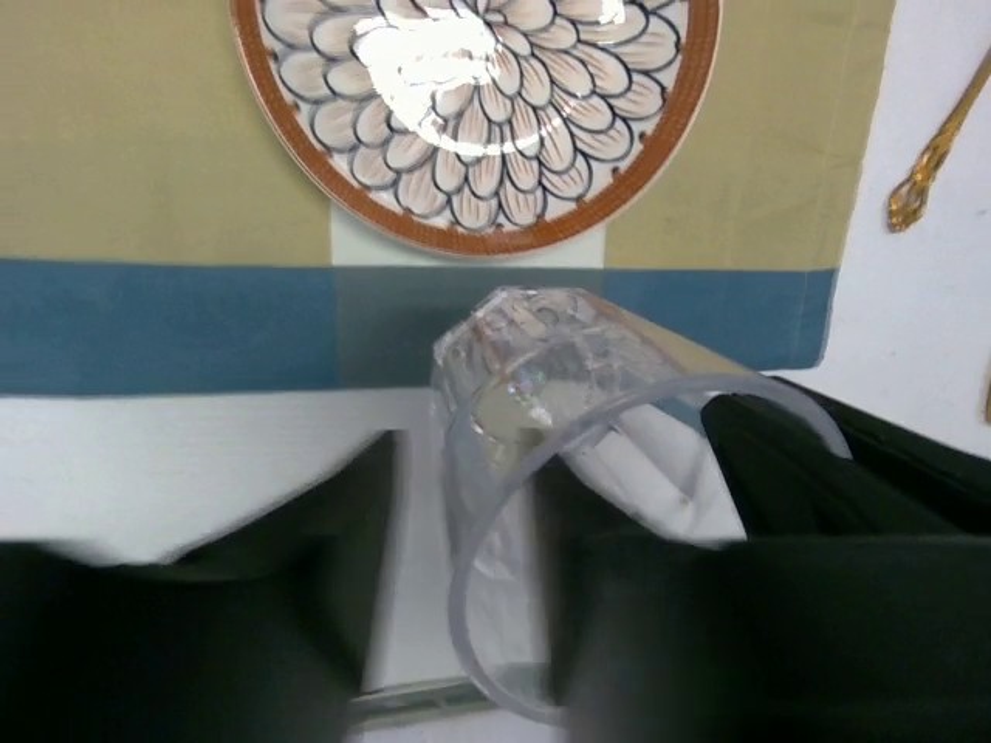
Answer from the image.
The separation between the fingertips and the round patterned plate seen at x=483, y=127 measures 7.5in.
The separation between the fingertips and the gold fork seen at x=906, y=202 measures 13.7in.
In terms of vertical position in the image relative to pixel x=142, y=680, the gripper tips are further up.
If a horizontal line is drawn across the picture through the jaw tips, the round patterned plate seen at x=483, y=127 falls above it.
